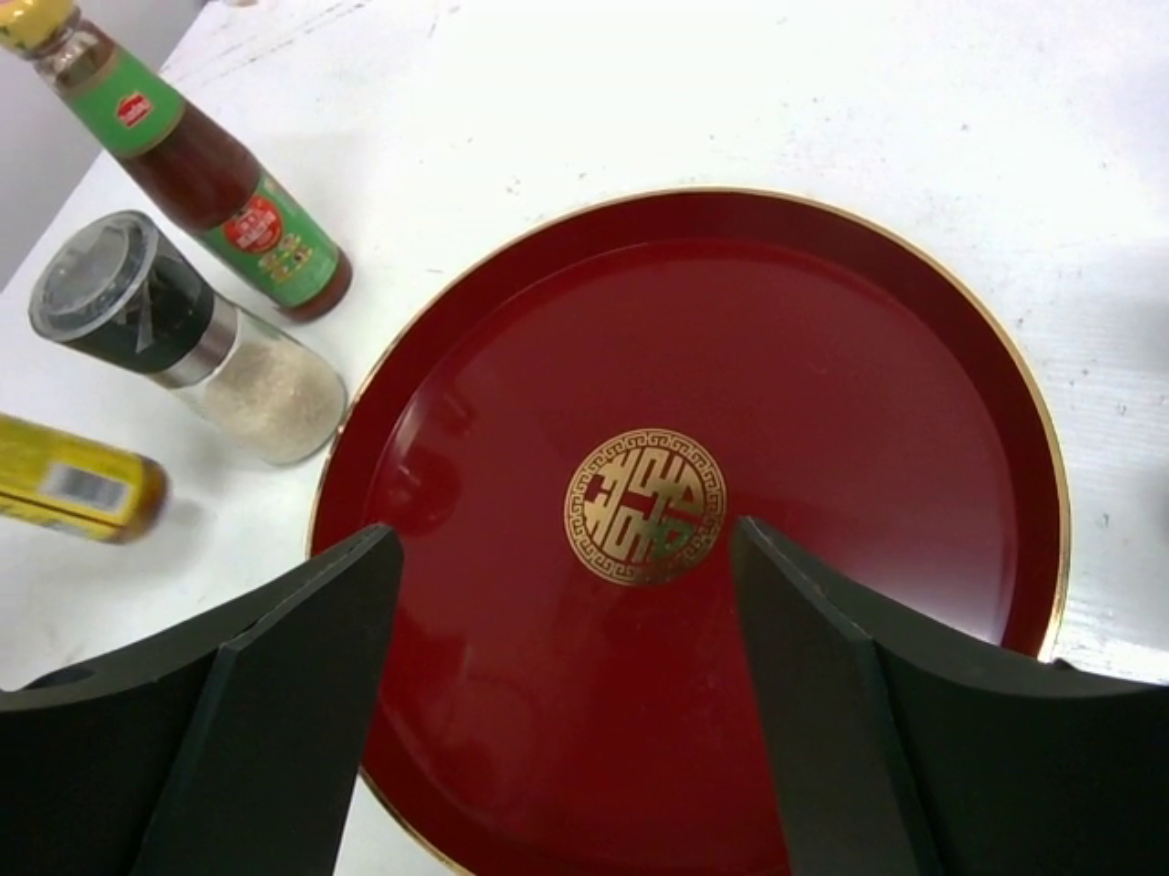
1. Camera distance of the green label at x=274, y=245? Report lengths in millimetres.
It's roughly 377 millimetres from the lens.
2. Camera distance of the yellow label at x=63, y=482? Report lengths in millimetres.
It's roughly 306 millimetres from the lens.
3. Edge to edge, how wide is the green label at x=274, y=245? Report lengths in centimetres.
I'd say 6.0 centimetres.
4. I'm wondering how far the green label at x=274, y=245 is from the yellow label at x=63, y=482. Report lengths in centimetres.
That's roughly 15.4 centimetres.
